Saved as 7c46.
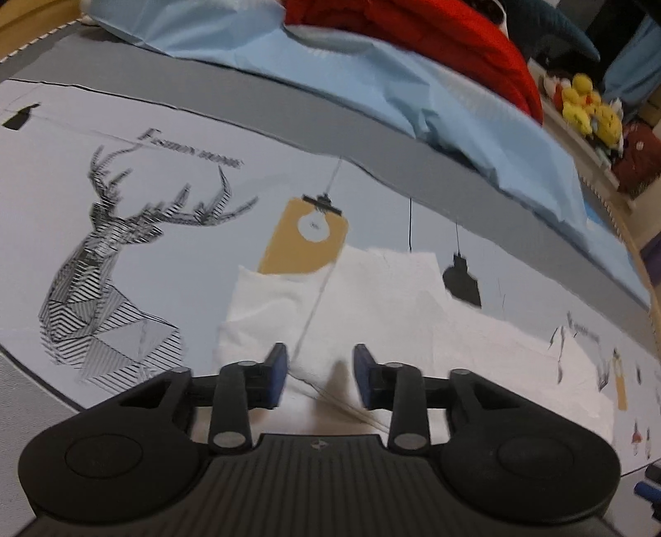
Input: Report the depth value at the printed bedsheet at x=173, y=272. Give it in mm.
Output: 212
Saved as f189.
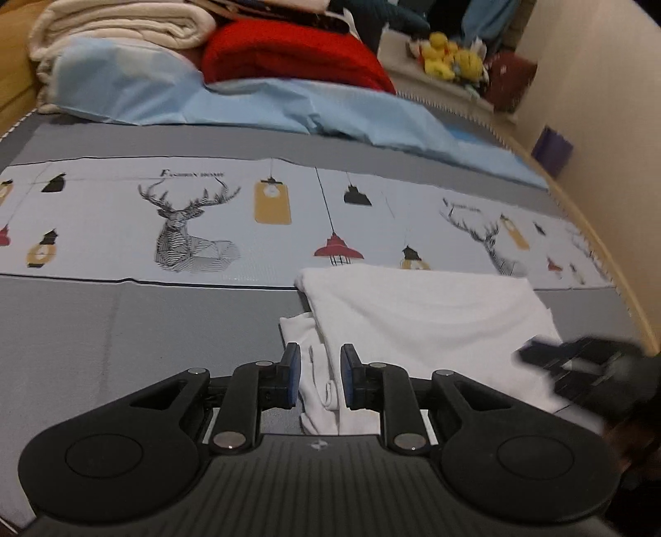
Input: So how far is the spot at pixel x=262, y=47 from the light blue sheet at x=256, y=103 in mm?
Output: 158
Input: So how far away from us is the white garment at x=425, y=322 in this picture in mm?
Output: 426
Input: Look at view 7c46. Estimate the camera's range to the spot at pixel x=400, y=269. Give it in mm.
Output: 278
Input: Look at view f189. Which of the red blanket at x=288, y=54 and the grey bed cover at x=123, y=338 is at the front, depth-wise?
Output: grey bed cover
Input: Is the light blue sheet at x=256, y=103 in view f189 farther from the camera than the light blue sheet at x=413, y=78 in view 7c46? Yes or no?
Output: Yes.
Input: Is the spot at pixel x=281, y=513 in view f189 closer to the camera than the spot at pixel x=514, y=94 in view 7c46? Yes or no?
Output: Yes.
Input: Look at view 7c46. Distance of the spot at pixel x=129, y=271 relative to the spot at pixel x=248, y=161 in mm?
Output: 165
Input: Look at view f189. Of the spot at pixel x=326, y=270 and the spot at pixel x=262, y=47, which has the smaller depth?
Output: spot at pixel x=326, y=270
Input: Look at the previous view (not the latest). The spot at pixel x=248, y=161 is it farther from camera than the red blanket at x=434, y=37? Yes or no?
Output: No.
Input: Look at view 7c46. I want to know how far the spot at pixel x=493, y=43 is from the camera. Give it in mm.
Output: 358
